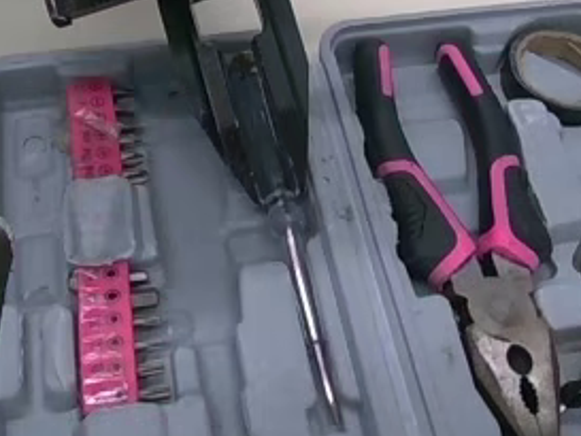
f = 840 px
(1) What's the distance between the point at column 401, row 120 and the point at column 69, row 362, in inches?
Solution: 5.6 inches
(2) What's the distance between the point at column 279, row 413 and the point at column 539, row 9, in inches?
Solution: 7.4 inches
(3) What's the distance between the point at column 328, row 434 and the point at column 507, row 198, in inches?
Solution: 3.8 inches
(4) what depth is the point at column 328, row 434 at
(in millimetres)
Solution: 233 millimetres
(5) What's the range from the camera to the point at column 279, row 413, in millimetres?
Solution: 234 millimetres
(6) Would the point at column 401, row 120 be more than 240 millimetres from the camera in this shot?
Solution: Yes
